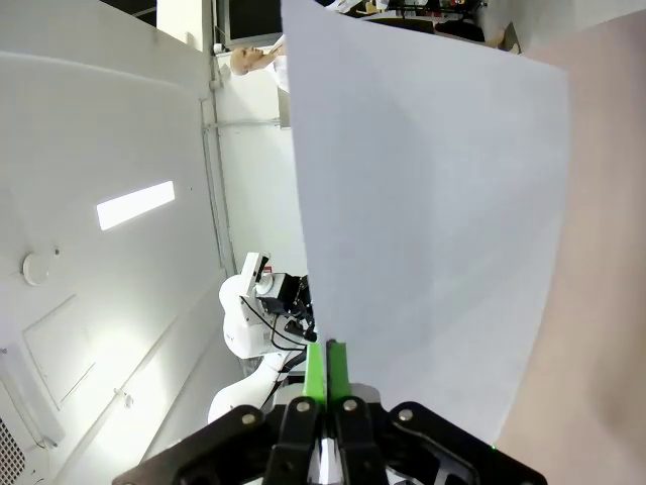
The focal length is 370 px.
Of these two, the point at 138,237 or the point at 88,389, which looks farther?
the point at 138,237

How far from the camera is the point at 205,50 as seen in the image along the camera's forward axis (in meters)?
4.009

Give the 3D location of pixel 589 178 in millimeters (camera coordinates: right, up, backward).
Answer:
(244, 70, -267)

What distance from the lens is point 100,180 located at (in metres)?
2.168

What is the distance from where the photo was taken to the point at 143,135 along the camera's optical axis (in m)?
2.743

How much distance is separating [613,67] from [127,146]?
300.7cm

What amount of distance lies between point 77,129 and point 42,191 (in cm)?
52.3

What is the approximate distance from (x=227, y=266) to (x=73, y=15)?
12.256ft

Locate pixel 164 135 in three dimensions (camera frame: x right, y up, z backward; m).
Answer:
(-1.526, 1.126, -3.116)

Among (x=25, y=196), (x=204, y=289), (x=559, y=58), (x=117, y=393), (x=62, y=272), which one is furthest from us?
(x=204, y=289)

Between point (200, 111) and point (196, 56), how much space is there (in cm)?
71.3

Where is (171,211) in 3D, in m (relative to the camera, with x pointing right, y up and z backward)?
(-1.482, 0.412, -3.301)

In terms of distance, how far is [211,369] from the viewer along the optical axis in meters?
3.959

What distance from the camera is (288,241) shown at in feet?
16.101

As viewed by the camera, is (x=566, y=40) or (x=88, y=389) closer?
(x=566, y=40)

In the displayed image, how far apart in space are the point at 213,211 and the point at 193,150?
2.922 ft

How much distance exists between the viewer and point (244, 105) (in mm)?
4425

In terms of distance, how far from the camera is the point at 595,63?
0.722 feet

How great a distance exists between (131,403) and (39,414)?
0.983m

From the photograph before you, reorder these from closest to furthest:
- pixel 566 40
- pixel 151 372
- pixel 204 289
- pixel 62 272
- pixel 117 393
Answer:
pixel 566 40, pixel 62 272, pixel 117 393, pixel 151 372, pixel 204 289

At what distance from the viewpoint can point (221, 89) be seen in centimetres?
439.1

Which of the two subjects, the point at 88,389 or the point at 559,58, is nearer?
the point at 559,58

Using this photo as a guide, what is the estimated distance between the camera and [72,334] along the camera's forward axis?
1774 millimetres
